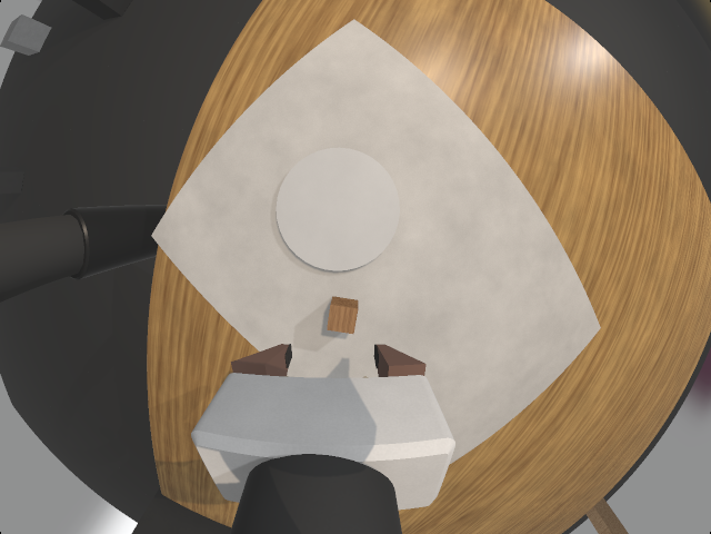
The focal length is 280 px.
From the camera's point of view, which is nearer: the spot at 71,302 or the spot at 594,92? -> the spot at 594,92
i need the depth for the block located at 342,315
In inches, please. Round it. -> about 9 inches
Tell me the distance from the viewpoint to the coaster located at 338,209. In inches, please. Round it. -> about 9 inches
Is the gap between the camera and the spot at 394,203 smaller than 5 inches? -> no
the depth at the spot at 384,277? In inches, please. Round it. -> about 9 inches
What distance separates the spot at 509,78 from the camera? In inches, please. Round it. -> about 8 inches
